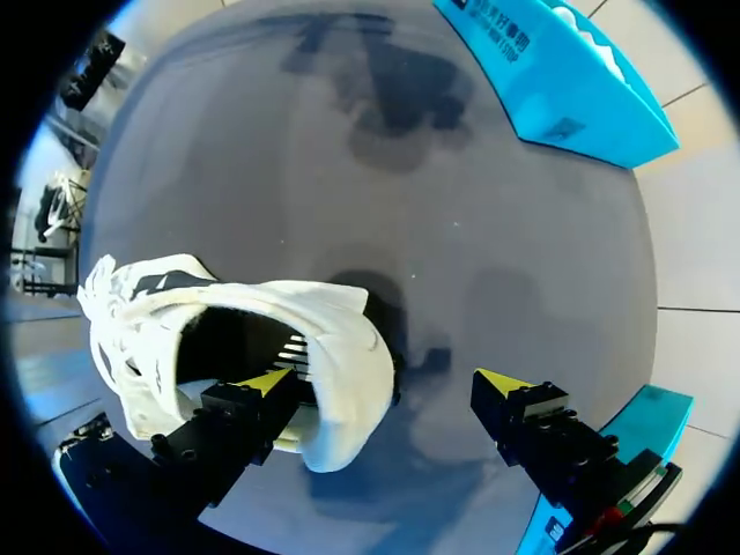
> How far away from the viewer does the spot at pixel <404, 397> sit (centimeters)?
18.0 centimeters
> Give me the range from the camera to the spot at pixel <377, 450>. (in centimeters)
17.6 centimeters
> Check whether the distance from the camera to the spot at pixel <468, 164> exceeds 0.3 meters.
no
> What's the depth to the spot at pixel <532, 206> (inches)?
7.7 inches
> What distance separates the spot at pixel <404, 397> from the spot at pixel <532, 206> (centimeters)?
21.0 centimeters
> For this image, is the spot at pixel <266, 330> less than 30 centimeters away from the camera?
yes
